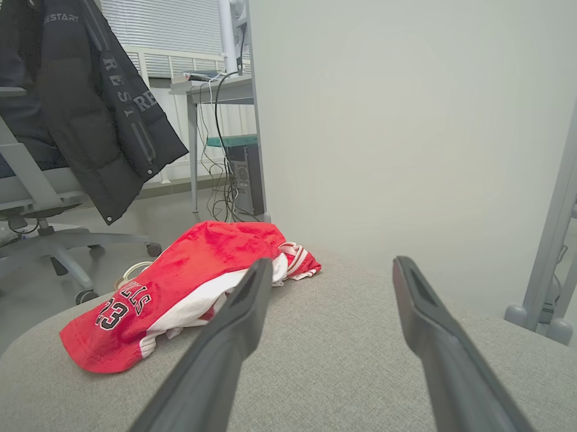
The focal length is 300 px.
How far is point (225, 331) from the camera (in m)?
0.075
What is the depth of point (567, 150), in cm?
46.2
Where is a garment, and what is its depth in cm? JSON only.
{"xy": [172, 297], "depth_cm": 30.6}
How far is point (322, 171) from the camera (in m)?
0.896
